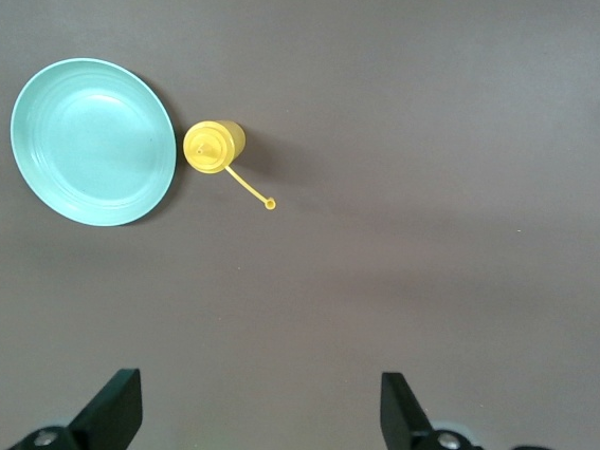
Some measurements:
(1) In three-dimensional space, how far apart are the yellow squeeze bottle near column 213, row 147 and the mint-green plate near column 93, row 142, in mm? A rough figure will do. Reply in plain English.
Solution: Straight-line distance, the yellow squeeze bottle near column 213, row 147 to the mint-green plate near column 93, row 142: 227 mm.
(2) the depth at the mint-green plate near column 93, row 142, in mm? A rough figure will do. Answer in a sentence.
Solution: The range from the camera to the mint-green plate near column 93, row 142 is 505 mm.
(3) Nearer to camera: pixel column 85, row 395, or the yellow squeeze bottle near column 213, row 147? Answer in a sentence.
Solution: Measured from the camera, the closer of pixel column 85, row 395 and the yellow squeeze bottle near column 213, row 147 is the yellow squeeze bottle near column 213, row 147.
